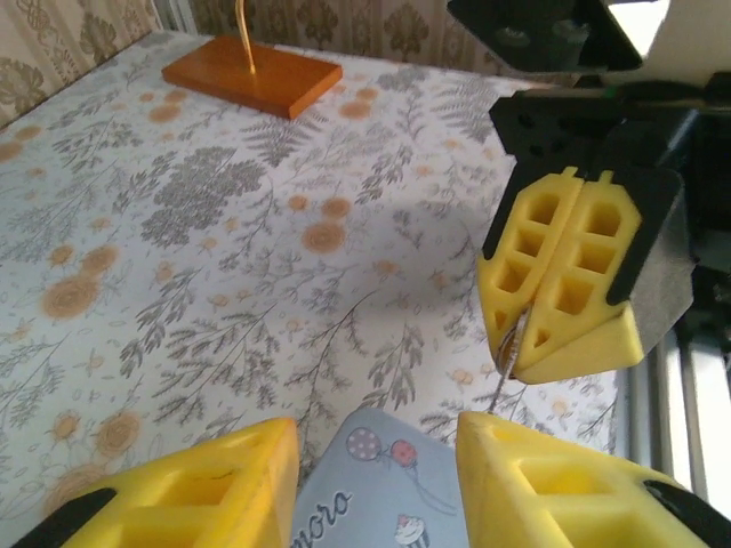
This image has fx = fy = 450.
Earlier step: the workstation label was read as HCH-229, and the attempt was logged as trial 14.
Prompt: Tell me the distance between the camera and the point at (123, 263). [centimeters] Number only.
Response: 39.5

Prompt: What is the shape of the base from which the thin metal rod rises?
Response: A flat rectangular block.

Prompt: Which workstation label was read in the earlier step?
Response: The workstation label was read as HCH-229.

Prompt: Estimate the camera's range to the spot at (509, 348). [centimeters] Number only.
Response: 13.8

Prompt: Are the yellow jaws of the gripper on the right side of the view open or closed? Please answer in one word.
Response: Closed

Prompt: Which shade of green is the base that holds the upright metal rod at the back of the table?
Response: It is orange-brown, not green.

Prompt: How far away from the viewer does the point at (556, 347) sit, in centimeters? Number only.
Response: 12.8

Prompt: Report the depth value at the spot at (388, 491). [centimeters] Number only.
Response: 20.1

